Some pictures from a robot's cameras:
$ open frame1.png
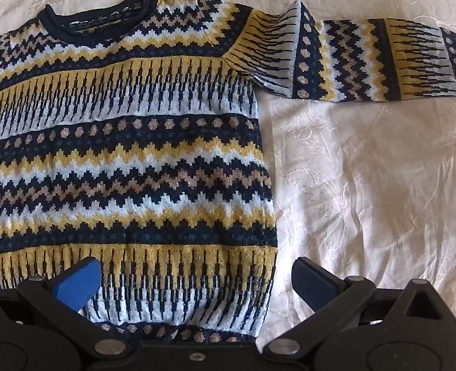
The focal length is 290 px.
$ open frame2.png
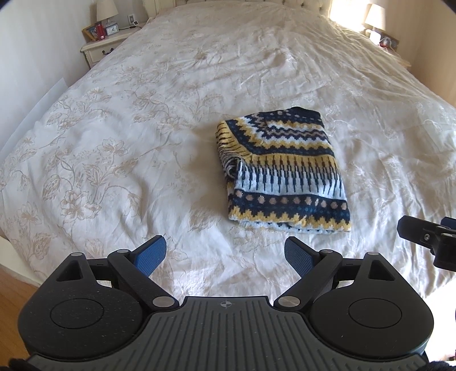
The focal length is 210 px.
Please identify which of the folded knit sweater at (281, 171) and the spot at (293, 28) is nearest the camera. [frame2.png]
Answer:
The folded knit sweater at (281, 171)
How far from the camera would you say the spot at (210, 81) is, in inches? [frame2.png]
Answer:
About 21.0in
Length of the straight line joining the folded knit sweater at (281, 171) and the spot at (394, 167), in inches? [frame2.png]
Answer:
About 11.9in
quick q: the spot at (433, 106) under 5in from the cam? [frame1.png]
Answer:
No
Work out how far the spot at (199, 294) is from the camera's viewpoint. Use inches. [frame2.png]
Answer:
About 11.2in
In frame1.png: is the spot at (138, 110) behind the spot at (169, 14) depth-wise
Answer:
No
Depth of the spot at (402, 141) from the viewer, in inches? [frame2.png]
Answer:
About 16.3in
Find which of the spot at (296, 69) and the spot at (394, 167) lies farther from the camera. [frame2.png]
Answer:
The spot at (296, 69)
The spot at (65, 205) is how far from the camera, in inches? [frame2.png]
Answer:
About 12.1in
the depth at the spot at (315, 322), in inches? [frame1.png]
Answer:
About 2.6in
